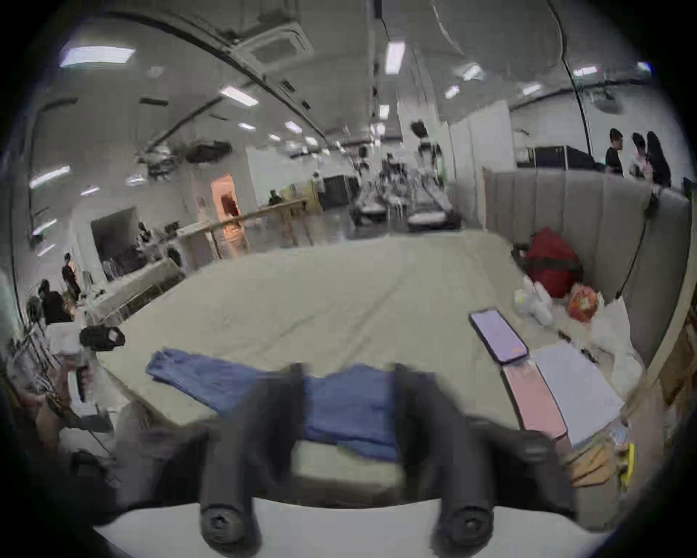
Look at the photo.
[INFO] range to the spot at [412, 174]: 2.1 meters
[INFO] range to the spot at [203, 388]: 0.3 meters
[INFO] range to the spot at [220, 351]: 0.4 meters
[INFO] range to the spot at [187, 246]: 2.2 meters
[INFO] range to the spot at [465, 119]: 2.3 meters
